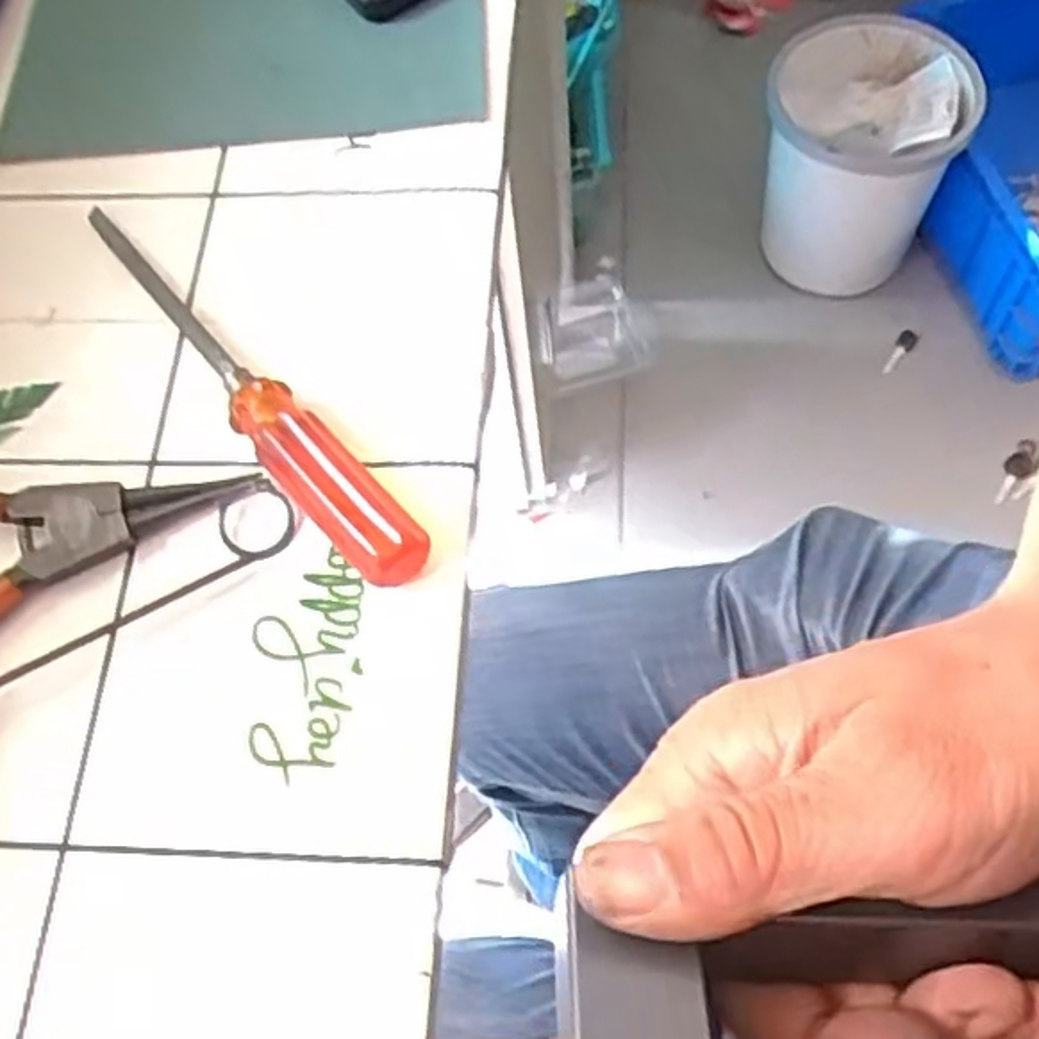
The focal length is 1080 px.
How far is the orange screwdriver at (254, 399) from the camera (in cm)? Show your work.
Edges: (89, 217), (422, 572)
True span across the view ≈ 15.5 cm
Span in the image = √((422 - 89)² + (572 - 217)²) = 487 px
Depth = focal length · true span / span in the image = 1080 · 15.5 / 487 = 34.4 cm
